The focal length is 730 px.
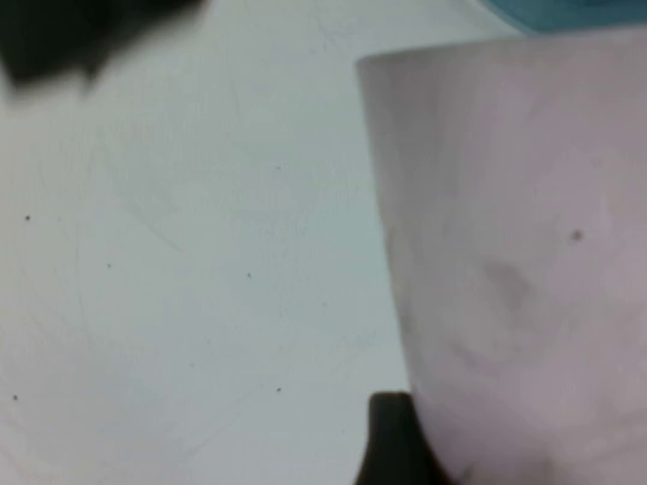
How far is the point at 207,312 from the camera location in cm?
31.5

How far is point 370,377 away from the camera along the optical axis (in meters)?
0.31

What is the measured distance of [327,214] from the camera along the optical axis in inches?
13.10

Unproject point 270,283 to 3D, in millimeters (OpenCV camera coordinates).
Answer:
(-23, 18, 321)

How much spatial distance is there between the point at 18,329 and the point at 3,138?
0.09 m

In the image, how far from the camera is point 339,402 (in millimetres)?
309

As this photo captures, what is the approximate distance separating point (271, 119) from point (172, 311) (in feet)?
0.33

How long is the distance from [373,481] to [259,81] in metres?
0.28

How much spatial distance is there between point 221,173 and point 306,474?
0.447 feet

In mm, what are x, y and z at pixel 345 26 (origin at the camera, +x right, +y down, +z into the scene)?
(11, -108, 367)

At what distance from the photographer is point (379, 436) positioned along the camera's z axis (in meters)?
0.10

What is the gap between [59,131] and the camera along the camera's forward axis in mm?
330

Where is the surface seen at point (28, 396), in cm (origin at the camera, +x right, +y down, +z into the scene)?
(-12.1, 6.3, 30.0)

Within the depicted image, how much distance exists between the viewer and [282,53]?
0.36 m

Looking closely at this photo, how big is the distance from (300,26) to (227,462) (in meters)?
0.21

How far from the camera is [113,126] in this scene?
332 mm

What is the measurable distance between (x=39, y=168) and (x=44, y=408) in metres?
0.10

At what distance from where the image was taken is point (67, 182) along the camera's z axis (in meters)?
0.32
